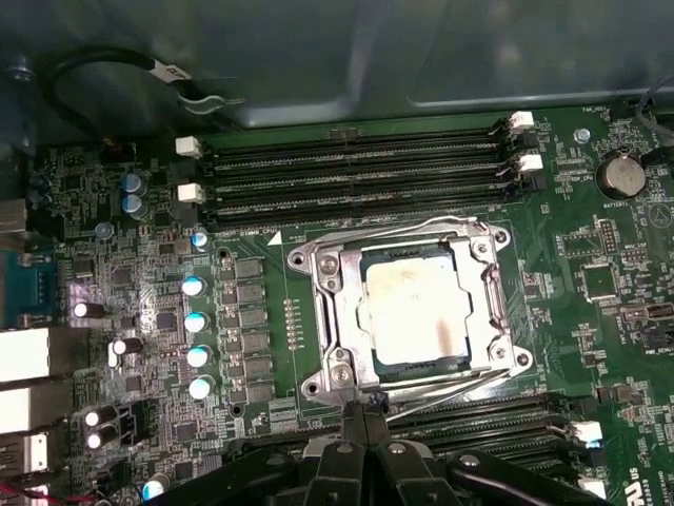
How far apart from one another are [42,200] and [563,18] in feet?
0.715

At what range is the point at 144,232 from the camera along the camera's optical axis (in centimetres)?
18.2

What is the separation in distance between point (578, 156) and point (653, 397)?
0.391 ft

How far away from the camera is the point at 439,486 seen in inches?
3.45

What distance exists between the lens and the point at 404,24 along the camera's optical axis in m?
0.142

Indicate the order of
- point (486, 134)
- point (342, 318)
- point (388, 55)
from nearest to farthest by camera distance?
point (388, 55)
point (342, 318)
point (486, 134)

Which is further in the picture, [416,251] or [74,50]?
[416,251]

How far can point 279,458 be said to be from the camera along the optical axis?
10.3 centimetres

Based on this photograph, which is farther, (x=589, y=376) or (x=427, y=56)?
(x=589, y=376)

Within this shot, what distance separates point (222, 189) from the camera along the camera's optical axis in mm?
187

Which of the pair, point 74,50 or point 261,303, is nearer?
point 74,50

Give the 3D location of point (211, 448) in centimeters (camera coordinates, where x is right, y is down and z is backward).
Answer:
(-5.2, 7.9, -17.2)

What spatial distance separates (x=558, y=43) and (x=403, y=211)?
3.51 inches

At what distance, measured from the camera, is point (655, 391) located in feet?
0.627

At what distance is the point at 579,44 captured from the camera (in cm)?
16.3

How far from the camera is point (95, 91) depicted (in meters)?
0.152

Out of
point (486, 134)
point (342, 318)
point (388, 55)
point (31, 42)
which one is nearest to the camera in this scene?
point (31, 42)

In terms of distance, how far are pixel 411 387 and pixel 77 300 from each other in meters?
0.148

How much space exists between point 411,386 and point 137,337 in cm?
11.8

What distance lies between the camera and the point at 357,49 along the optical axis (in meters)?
0.153

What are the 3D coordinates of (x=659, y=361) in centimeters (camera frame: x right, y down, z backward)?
(15.2, 4.8, -19.4)

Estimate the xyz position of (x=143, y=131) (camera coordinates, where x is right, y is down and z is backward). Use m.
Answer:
(-0.086, -0.057, -0.186)

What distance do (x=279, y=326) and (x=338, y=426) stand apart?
49 mm
